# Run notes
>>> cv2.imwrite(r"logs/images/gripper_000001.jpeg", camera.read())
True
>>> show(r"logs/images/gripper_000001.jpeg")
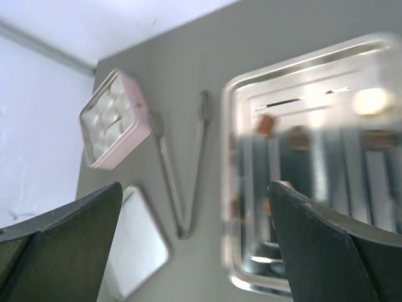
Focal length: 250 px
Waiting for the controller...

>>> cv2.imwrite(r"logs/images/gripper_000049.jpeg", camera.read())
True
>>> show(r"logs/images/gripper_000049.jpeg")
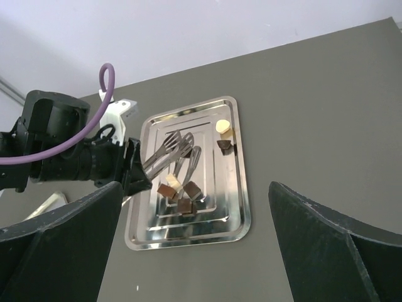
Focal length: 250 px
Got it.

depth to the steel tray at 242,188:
470 millimetres
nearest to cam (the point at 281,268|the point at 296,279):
the point at 296,279
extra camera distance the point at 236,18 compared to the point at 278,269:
223 millimetres
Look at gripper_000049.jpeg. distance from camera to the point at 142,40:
673 millimetres
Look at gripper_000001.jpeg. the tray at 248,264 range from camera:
377 millimetres
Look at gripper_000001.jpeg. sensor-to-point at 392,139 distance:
301 millimetres
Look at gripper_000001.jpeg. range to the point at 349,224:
84 millimetres
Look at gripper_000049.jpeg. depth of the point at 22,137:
295 millimetres
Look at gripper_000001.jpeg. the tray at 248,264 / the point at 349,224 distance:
329 millimetres
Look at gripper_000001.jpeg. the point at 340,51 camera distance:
352 millimetres
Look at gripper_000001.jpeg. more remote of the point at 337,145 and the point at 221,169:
the point at 221,169
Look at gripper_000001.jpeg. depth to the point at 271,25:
435 millimetres
